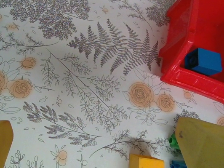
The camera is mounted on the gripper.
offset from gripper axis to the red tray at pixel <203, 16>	Right by 8.4 in / up by 0.9 in
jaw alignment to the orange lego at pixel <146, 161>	Right by 2.5 in / down by 4.4 in
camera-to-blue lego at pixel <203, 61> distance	9.8 in
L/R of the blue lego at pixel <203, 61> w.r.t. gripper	Right
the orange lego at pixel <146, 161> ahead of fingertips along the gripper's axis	2.1 in
